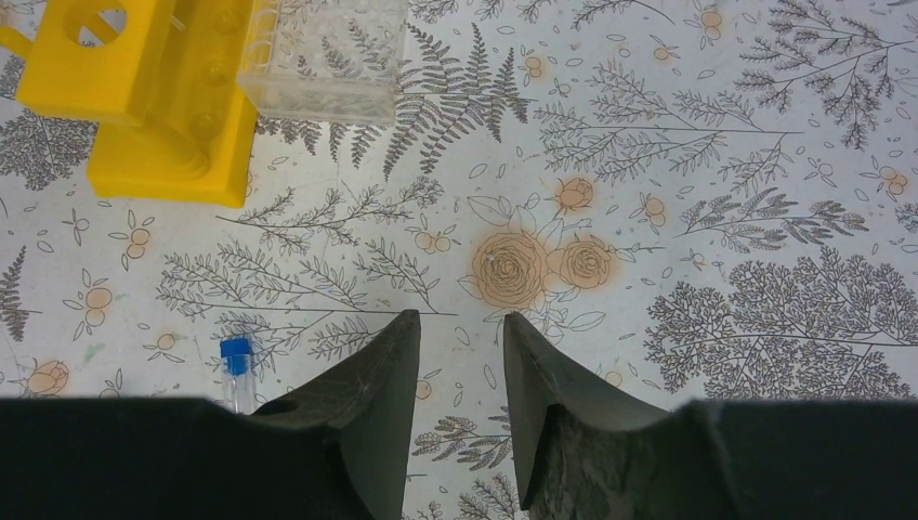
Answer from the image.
Q: I need the approach-axis distance from the fingertips to the long yellow holed rack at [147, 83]. (in cm) Just the number.
A: 8.0
Q: If the hand keeps moving straight where it points, how far until the fingertips are level with the blue cap at [234, 347]? (in cm) Just the number.
A: 3.3
Q: What is the distance between the camera and the floral table cover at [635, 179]? (in cm) Just the number.
A: 26.4
Q: Could you tell me how far to the left or right the long yellow holed rack is from the fingers? (in cm)
A: 11.6 to the left
